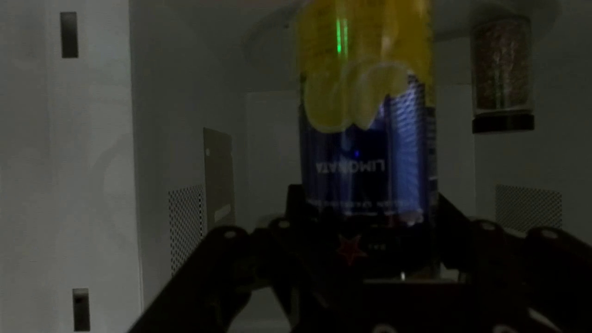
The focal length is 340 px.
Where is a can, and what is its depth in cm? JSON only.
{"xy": [364, 37], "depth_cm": 12.6}
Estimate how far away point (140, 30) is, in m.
0.194
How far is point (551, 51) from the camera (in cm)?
32.9
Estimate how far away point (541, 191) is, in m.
0.374
